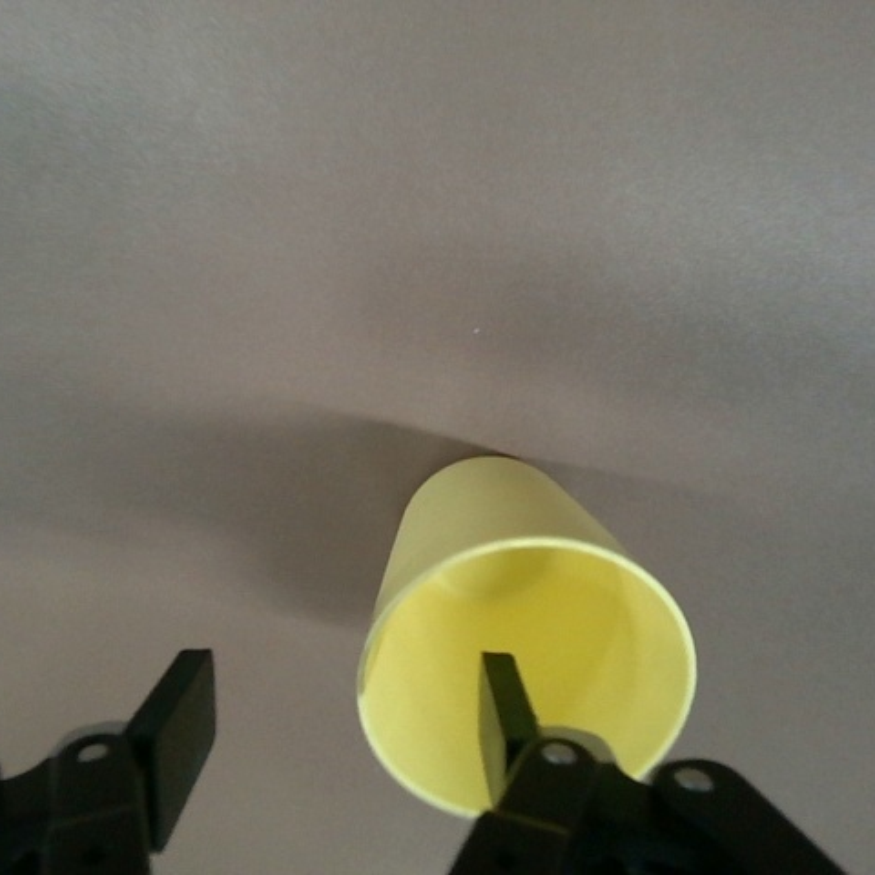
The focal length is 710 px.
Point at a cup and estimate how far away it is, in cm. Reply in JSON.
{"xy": [502, 566], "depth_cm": 23.9}
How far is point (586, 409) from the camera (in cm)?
22.3
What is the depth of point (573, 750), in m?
0.113
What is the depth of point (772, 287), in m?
0.210
